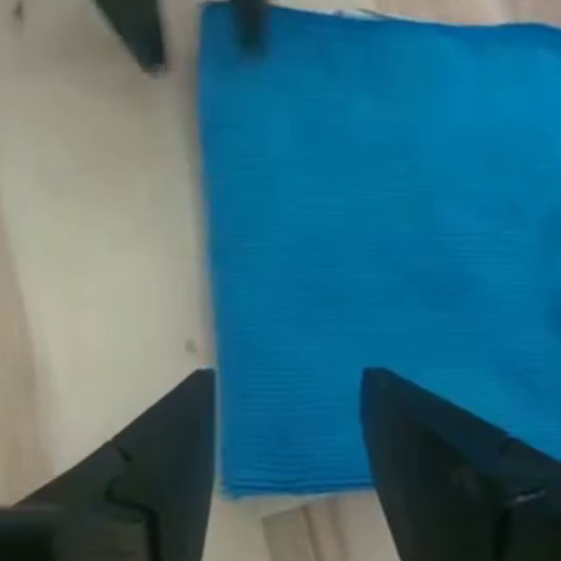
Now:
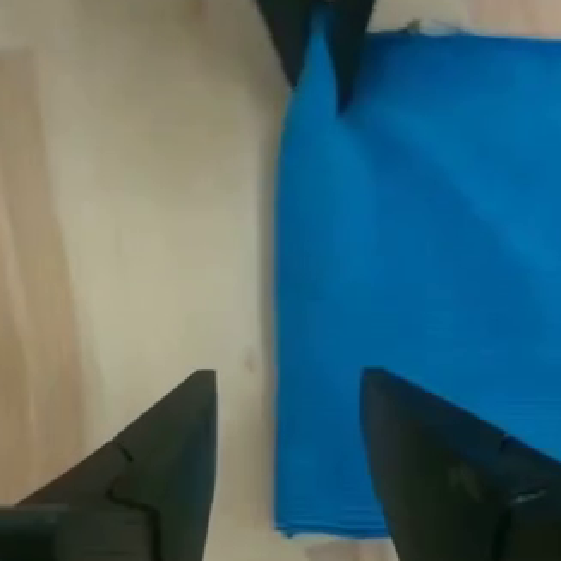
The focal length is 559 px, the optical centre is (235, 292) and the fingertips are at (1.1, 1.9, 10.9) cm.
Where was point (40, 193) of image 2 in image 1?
out of view
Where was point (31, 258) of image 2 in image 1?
out of view
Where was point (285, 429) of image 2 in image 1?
[228, 403]
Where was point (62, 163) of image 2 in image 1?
[7, 186]
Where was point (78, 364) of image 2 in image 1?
[31, 363]
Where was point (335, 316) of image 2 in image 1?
[268, 294]
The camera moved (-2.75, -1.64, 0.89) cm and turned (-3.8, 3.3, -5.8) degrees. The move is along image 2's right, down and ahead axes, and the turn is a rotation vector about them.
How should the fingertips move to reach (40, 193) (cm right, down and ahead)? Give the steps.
In image 1: out of view, so can't triangulate
Depth by eye ≈ 15.4 cm
Right of the camera = (x − centre x) × depth ÷ focal length = (40 − 235) × 15.4 ÷ 559 = -5.4 cm
Down from the camera = (y − centre y) × depth ÷ focal length = (193 − 292) × 15.4 ÷ 559 = -2.7 cm
From the fingertips = (right, down, depth) − fingertips = (-5.4, -2.7, 15.4) − (1.1, 1.9, 10.9) = (-6.5, -4.6, 4.5) cm
Between the fingers? no
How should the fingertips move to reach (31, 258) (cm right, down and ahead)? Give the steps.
In image 1: out of view, so can't triangulate
Depth by eye ≈ 15.0 cm
Right of the camera = (x − centre x) × depth ÷ focal length = (31 − 235) × 15.0 ÷ 559 = -5.5 cm
Down from the camera = (y − centre y) × depth ÷ focal length = (258 − 292) × 15.0 ÷ 559 = -0.9 cm
From the fingertips = (right, down, depth) − fingertips = (-5.5, -0.9, 15.0) − (1.1, 1.9, 10.9) = (-6.6, -2.8, 4.1) cm
Between the fingers? no
